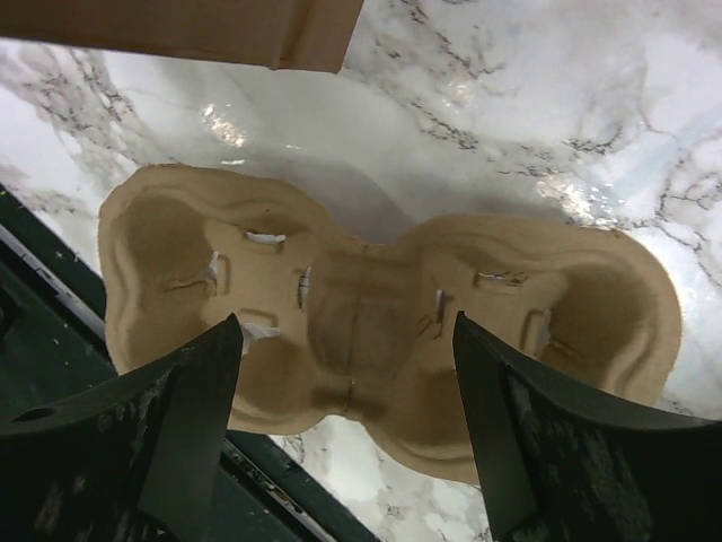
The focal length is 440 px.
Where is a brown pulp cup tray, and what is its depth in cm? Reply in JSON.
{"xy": [201, 245], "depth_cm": 20.1}
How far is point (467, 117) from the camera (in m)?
0.179
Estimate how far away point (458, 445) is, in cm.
16.9
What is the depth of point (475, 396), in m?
0.125
